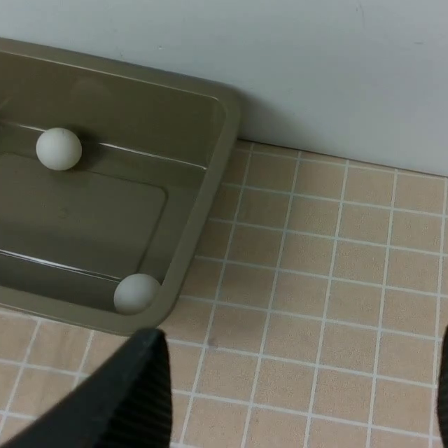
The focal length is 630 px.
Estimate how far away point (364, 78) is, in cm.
52.0
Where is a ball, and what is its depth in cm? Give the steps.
Pixel: (57, 148)
Edges: (36, 149), (81, 149)
Span in the image = 81 − 36 = 45 px
True span ≈ 4.0 cm
Depth = focal length × true span ÷ span in the image = 630 × 4.0 ÷ 45 = 56.0 cm
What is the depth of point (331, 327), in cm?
54.0
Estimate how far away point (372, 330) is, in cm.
53.8
